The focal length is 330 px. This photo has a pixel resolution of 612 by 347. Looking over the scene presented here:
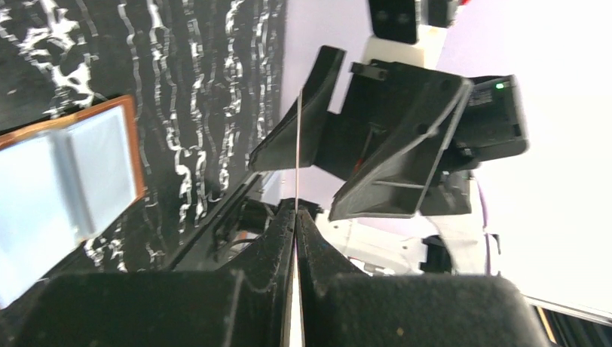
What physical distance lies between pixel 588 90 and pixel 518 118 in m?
0.514

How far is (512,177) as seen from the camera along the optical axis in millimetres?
726

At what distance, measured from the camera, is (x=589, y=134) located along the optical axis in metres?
0.643

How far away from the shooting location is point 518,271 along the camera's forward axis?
32.71 inches

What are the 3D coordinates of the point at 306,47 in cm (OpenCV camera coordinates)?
(0.0, -27.9, 72.1)

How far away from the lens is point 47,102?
21.1 cm

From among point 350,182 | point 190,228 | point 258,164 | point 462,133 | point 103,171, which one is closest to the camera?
point 350,182

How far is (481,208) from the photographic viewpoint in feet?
1.299

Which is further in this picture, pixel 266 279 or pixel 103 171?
pixel 103 171

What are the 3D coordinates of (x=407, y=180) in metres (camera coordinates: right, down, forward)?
(0.071, 0.005, 0.231)

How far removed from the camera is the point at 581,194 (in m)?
0.695

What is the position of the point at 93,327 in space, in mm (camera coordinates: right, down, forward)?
(-20, 14, 30)

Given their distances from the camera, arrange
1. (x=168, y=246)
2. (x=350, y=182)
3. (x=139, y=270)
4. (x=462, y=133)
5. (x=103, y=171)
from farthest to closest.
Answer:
(x=168, y=246), (x=139, y=270), (x=462, y=133), (x=103, y=171), (x=350, y=182)

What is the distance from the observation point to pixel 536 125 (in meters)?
0.657

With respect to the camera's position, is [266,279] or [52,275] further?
[52,275]

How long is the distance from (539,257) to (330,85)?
81.5 cm

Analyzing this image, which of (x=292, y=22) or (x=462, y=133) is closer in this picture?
(x=462, y=133)

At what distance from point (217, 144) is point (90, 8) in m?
0.257

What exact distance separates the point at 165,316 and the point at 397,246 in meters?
0.549

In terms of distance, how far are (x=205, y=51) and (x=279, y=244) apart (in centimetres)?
35.2

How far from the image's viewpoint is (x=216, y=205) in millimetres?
513

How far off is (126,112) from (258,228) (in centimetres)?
35.3

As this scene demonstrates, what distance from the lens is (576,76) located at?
2.002ft
